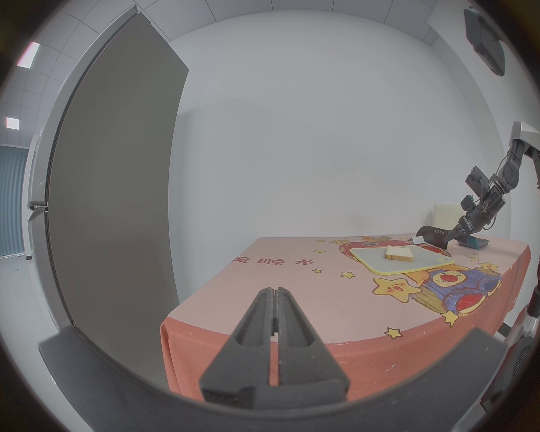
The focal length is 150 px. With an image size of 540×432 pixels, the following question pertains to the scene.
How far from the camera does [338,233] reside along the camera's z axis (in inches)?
24.13

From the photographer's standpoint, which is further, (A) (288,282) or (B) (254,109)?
(B) (254,109)

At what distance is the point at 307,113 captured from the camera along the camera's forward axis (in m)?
0.585

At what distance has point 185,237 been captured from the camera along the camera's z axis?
0.676 meters

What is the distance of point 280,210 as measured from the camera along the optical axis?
0.629 metres

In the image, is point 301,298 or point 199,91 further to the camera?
point 199,91

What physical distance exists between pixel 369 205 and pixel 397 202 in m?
0.174

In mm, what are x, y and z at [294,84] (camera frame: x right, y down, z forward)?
(124, -654, 576)

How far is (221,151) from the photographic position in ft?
2.088

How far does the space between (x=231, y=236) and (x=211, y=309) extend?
1.651ft

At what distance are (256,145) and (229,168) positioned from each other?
0.515ft

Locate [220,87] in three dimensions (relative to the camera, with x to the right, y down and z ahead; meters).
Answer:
(-0.272, -0.693, 0.617)

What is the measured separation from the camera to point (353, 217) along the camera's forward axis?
0.602 m

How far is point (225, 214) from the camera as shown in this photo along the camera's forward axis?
0.651m

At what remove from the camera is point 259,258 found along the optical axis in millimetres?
384

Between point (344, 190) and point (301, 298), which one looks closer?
point (301, 298)

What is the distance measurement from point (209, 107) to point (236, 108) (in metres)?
0.154

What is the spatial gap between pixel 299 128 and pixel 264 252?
21.75 inches

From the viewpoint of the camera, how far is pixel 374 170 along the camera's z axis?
0.577 meters

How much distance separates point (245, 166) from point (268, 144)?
14.4 cm

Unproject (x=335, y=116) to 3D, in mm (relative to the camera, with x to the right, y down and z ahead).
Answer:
(309, -464, 574)
